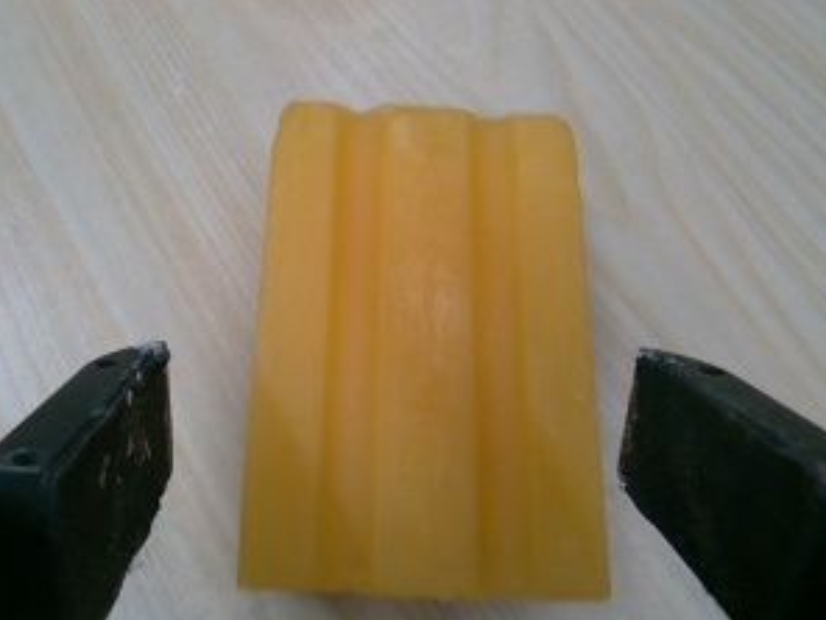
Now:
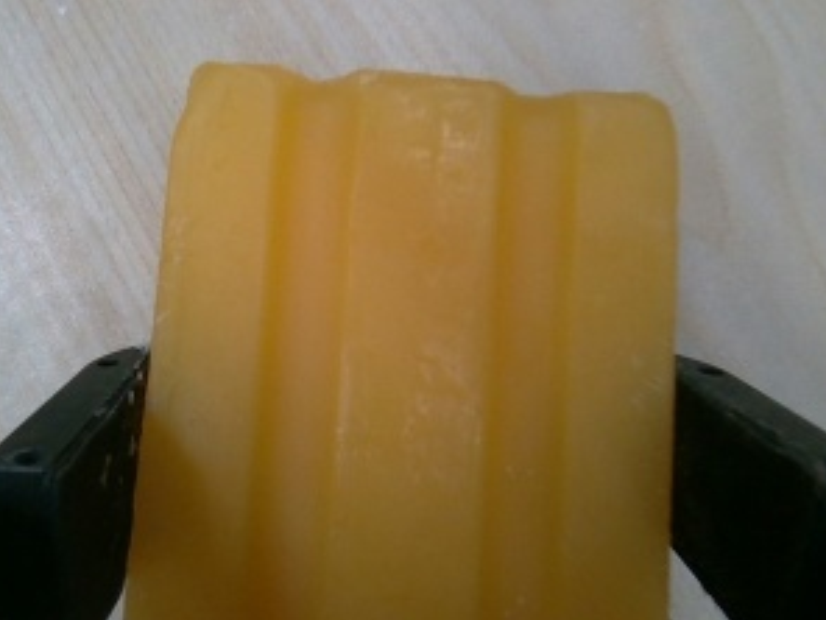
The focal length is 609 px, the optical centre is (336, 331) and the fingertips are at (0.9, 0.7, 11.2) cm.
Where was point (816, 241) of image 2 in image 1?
[687, 221]
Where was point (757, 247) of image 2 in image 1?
[648, 226]
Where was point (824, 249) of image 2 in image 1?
[693, 227]
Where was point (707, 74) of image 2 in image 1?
[602, 121]
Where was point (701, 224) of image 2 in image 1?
[609, 212]
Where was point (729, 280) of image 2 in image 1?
[632, 248]
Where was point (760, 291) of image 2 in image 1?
[654, 255]
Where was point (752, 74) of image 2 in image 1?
[632, 121]
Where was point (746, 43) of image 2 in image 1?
[626, 103]
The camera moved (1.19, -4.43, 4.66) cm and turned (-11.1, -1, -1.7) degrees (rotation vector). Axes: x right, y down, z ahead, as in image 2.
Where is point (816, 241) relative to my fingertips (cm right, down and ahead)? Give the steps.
In image 1: (687, 221)
Lens distortion: small
Corrected for the turn = (687, 221) rotated by (11.1, 1, 1.7) degrees = (726, 103)
Shift in y = 103 − 241 = -138 px
Pixels from centre = 103 − 331 = -228 px
Depth = (focal length × move down − pixels from centre × move ahead) / shift = (609 × (-4.43) − (-228) × 4.66) / (-138) = (-2697.87 − (-1062.48)) / (-138) = -1635.39 / (-138) = 11.9 cm
Right of the camera = (x − centre x) × depth / focal length = (816 − 336) × 11.9 / 609 = 9.4 cm
Down from the camera = (y − centre y) × depth / focal length = (241 − 331) × 11.9 / 609 = -1.8 cm
From the fingertips = (right, down, depth) − fingertips = (9.4, -1.8, 11.9) − (0.9, 0.7, 11.2) = (8.5, -2.5, 0.7) cm
Would closing now pinch that exact spot? no
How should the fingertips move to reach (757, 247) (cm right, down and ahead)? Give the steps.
In image 1: (648, 226)
Lens distortion: small
Corrected for the turn = (648, 226) rotated by (11.1, 1, 1.7) degrees = (684, 107)
Shift in y = 107 − 247 = -140 px
Pixels from centre = 107 − 331 = -224 px
Depth = (focal length × move down − pixels from centre × move ahead) / shift = (609 × (-4.43) − (-224) × 4.66) / (-140) = (-2697.87 − (-1043.84)) / (-140) = -1654.03 / (-140) = 11.8 cm
Right of the camera = (x − centre x) × depth / focal length = (757 − 336) × 11.8 / 609 = 8.2 cm
Down from the camera = (y − centre y) × depth / focal length = (247 − 331) × 11.8 / 609 = -1.6 cm
From the fingertips = (right, down, depth) − fingertips = (8.2, -1.6, 11.8) − (0.9, 0.7, 11.2) = (7.3, -2.3, 0.6) cm
Would closing now pinch that exact spot? no
